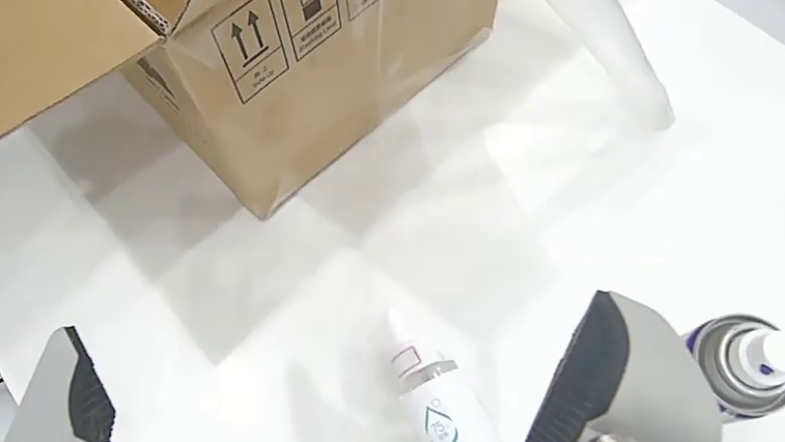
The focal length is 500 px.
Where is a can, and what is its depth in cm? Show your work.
Pixel: (747, 361)
Edge pixels: (724, 317), (774, 412)
Size in pixels = √((774 - 724)² + (412 - 317)²) = 107 px
True size ≈ 4.1 cm
Distance = focal length × true size / size in pixels = 500 × 4.1 / 107 = 19.2 cm
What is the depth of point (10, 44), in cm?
21.2
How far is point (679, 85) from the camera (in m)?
0.351
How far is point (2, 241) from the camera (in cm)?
38.5
